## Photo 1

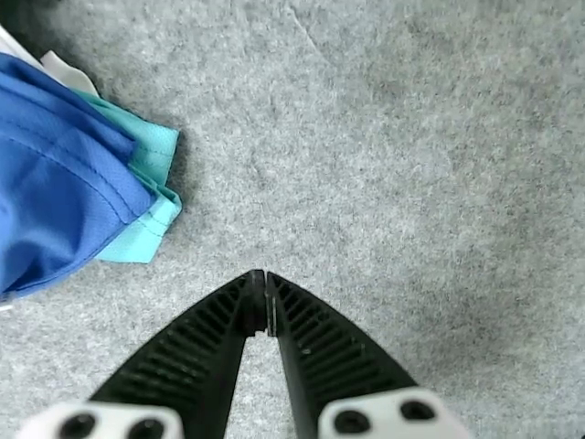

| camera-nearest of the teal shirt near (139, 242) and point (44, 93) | point (44, 93) |
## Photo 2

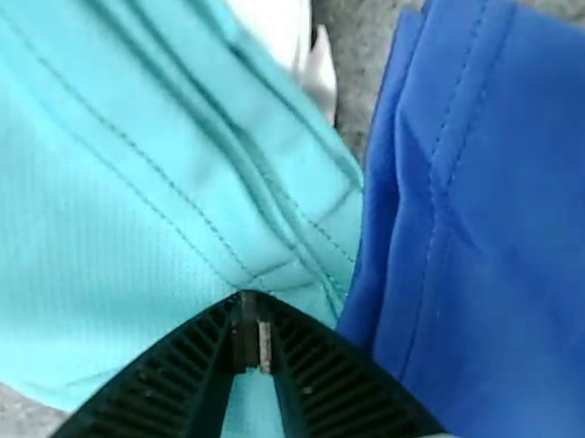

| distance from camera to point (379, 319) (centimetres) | 12.2 |
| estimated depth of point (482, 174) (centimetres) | 11.4 |
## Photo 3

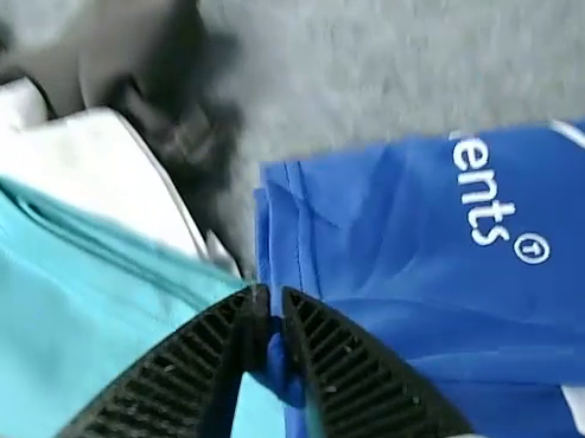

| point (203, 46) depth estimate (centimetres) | 25.2 |
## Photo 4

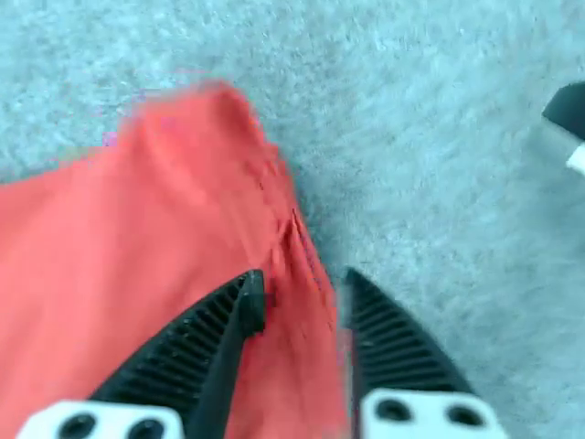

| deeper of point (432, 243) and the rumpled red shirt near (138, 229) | point (432, 243) |
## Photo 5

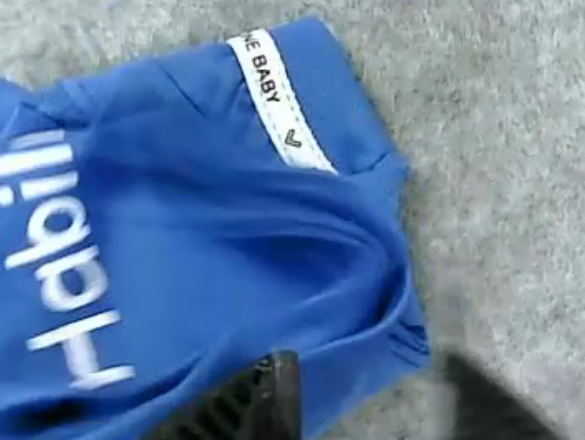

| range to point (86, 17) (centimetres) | 22.0 |
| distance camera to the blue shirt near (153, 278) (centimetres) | 20.0 |
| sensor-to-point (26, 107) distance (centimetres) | 20.3 |
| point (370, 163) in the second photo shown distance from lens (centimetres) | 11.2 |
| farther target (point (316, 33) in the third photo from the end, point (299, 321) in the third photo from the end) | point (316, 33) in the third photo from the end |
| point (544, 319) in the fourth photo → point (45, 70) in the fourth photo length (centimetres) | 27.7 |
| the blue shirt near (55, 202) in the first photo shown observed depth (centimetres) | 17.0 |
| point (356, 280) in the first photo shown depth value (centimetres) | 22.4 |
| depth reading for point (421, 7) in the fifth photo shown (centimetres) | 23.2 |
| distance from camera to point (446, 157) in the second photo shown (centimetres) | 11.2 |
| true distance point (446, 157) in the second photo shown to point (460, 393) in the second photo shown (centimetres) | 5.8 |
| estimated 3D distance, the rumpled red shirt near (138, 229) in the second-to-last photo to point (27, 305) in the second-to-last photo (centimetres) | 5.0 |
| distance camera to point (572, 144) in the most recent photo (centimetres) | 23.4 |
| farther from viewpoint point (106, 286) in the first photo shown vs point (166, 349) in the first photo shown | point (106, 286) in the first photo shown |
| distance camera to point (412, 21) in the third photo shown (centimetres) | 23.1 |
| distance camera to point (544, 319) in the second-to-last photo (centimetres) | 22.1 |
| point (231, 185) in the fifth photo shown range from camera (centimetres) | 20.5 |
